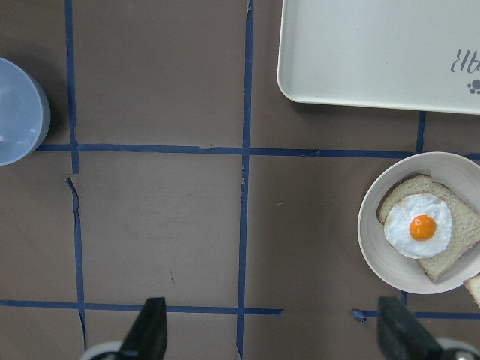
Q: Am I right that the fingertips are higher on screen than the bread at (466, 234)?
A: no
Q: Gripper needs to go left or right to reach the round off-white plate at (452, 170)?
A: right
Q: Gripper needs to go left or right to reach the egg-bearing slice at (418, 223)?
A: right
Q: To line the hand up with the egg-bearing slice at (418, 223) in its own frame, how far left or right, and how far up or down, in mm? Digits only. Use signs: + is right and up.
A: (222, -33)
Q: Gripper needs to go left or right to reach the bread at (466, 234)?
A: right
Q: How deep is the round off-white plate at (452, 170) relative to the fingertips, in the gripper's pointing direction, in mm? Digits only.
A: 322
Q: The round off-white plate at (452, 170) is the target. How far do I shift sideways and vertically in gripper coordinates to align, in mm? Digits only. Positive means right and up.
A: (272, 36)
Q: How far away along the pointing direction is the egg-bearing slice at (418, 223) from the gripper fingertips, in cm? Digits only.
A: 30
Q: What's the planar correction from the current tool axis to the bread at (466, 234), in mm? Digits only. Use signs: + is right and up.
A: (294, -51)
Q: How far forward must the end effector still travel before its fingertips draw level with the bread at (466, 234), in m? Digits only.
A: 0.32
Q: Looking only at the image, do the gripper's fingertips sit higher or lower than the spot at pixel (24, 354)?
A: higher
